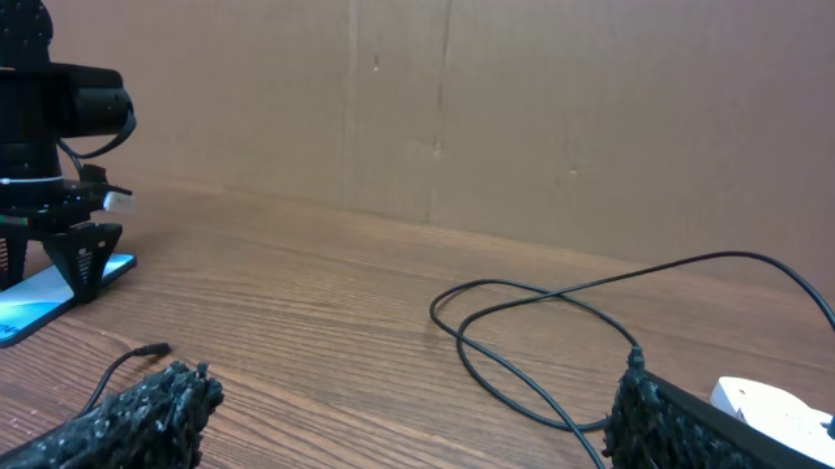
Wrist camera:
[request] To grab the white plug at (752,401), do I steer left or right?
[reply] right
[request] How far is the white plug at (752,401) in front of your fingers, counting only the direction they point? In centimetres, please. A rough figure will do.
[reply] 17
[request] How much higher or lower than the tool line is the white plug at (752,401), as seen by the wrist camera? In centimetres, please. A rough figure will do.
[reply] 18 down
